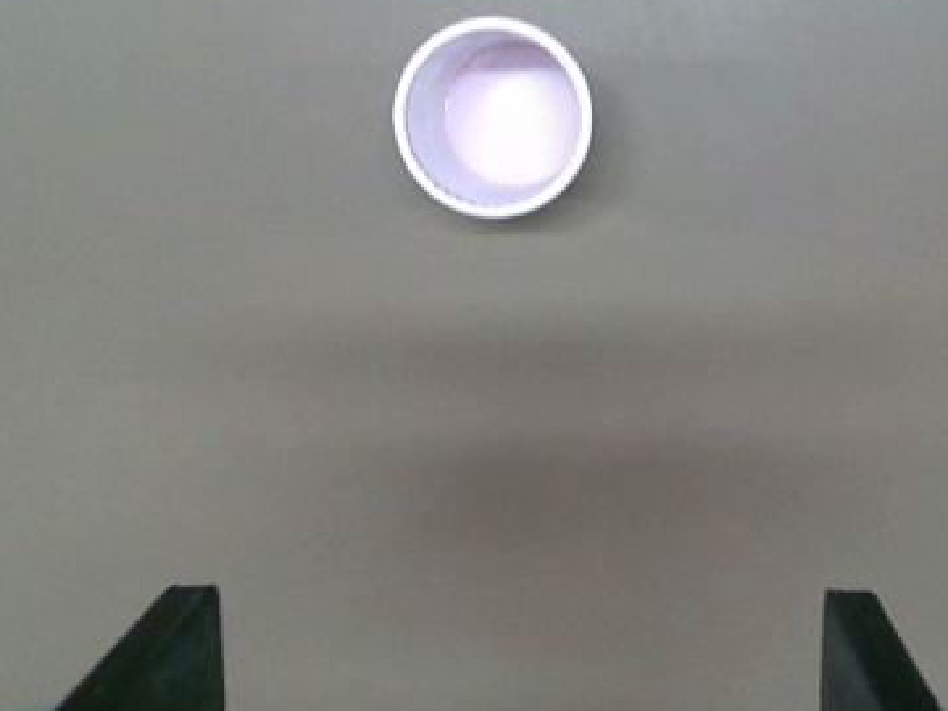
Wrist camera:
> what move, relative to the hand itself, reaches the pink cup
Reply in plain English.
Looks like 4.1 cm to the left, 8.6 cm up and 38.0 cm forward.
